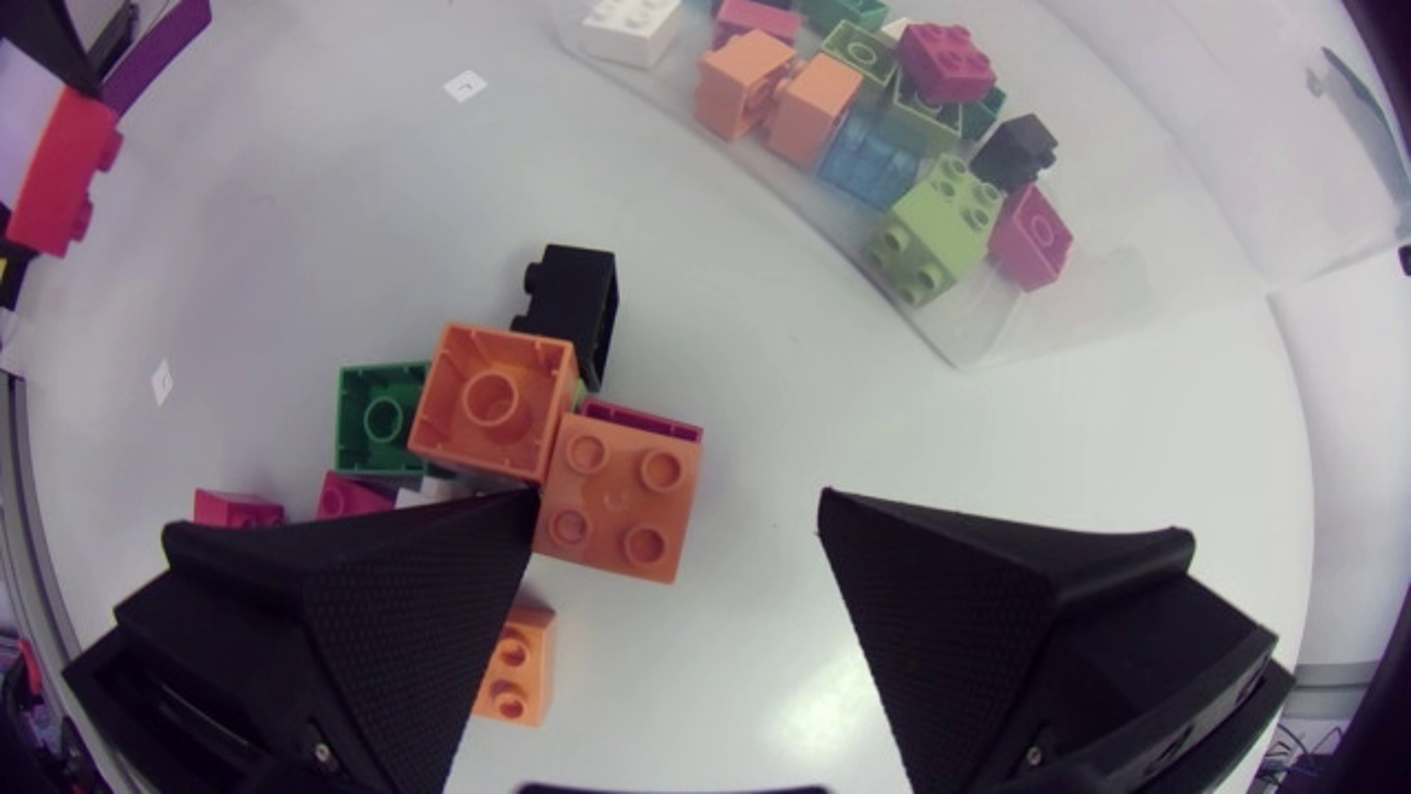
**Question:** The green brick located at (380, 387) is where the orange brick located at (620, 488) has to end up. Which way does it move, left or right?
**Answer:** Left.

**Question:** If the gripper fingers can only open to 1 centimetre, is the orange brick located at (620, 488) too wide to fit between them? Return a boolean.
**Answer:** True

